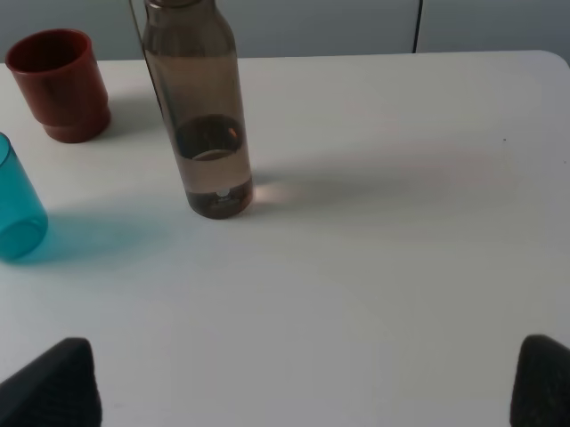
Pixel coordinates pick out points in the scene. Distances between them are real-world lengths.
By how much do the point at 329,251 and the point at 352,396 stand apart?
123 mm

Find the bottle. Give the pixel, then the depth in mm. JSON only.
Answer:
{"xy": [200, 115], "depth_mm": 392}

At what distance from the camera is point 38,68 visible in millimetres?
534

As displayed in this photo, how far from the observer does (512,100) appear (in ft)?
1.90

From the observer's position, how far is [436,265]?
1.435ft

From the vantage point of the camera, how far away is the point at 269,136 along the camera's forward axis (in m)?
0.55

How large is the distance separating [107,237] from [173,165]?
0.10 m

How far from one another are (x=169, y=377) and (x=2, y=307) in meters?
0.15

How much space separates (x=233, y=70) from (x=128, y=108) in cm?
24.3

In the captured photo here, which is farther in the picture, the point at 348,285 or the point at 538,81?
the point at 538,81

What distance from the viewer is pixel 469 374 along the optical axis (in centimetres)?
37.8

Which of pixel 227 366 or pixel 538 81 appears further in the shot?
pixel 538 81

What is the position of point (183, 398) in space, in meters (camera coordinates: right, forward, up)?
(-0.071, 0.371, -0.125)

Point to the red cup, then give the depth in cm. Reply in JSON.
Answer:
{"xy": [60, 84], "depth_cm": 50.0}

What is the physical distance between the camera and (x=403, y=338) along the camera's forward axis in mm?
396

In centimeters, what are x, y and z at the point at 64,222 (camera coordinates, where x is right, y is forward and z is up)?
(-19.5, 48.0, -0.7)

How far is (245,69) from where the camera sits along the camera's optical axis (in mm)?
629

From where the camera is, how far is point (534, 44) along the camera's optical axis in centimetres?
75.3

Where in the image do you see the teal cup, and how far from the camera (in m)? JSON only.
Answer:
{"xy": [15, 209], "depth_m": 0.429}

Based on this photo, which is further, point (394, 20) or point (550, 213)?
point (394, 20)
